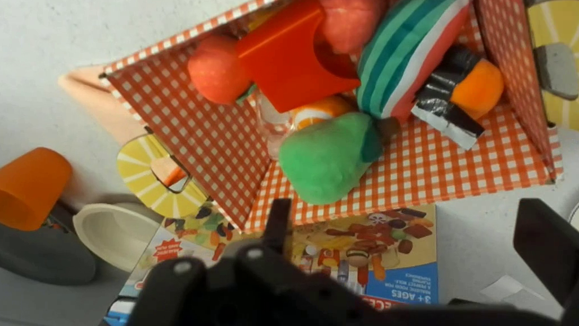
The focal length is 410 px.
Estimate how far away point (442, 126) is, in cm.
29.2
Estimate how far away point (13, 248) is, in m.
0.67
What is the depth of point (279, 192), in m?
0.38
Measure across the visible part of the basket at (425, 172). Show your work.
Actual span ≈ 26.1 cm
Edges: (141, 121), (532, 57)
Apparent span = √((532 - 141)² + (121 - 57)²) = 396 px
